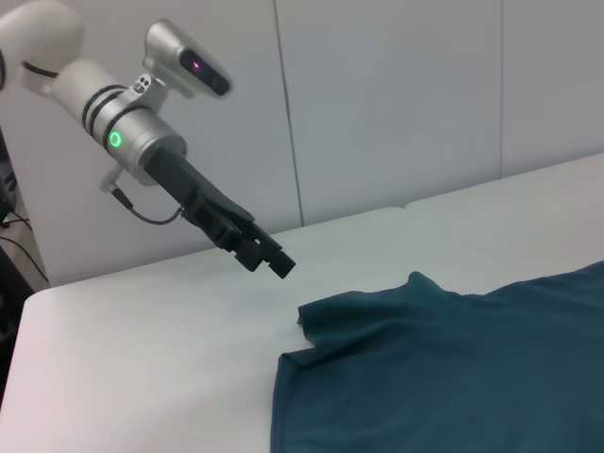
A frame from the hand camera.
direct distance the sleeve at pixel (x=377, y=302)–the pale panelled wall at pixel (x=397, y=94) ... 15.3in.
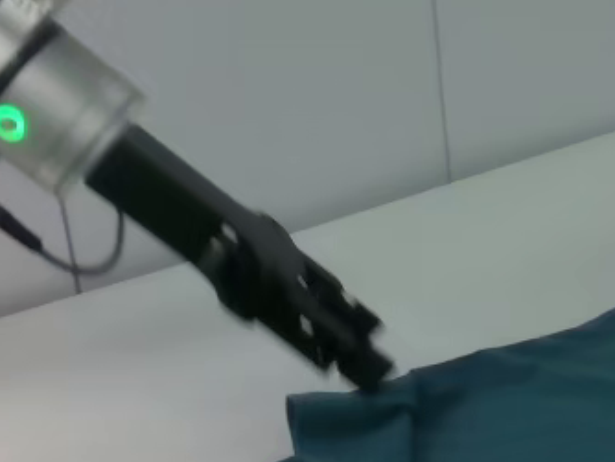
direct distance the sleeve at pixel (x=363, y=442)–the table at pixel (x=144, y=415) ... 5.9in.
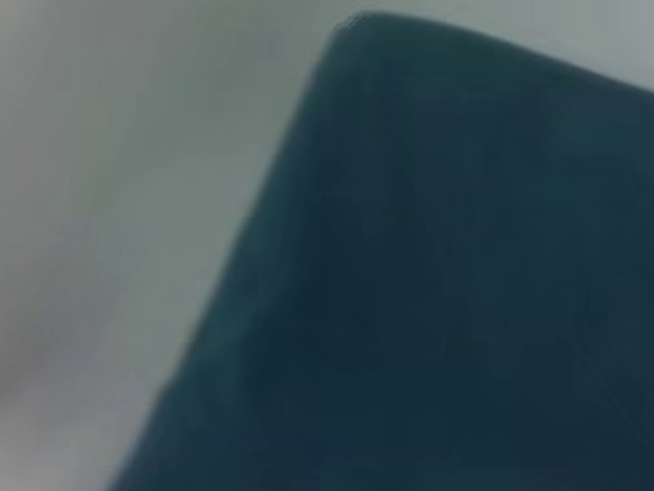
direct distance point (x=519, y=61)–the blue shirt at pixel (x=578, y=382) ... 4.1in.
